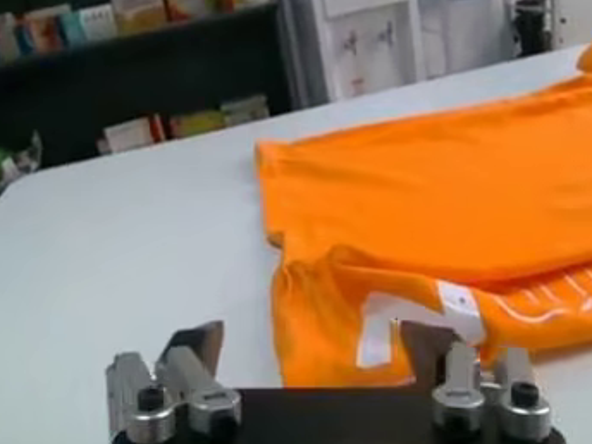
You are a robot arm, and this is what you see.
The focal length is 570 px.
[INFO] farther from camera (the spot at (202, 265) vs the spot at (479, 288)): the spot at (202, 265)
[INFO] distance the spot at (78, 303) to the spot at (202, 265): 8 centimetres
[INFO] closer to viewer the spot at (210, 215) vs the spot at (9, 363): the spot at (9, 363)
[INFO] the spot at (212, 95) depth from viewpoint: 185 centimetres
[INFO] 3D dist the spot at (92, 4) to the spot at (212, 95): 46 centimetres
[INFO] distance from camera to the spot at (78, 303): 36 centimetres
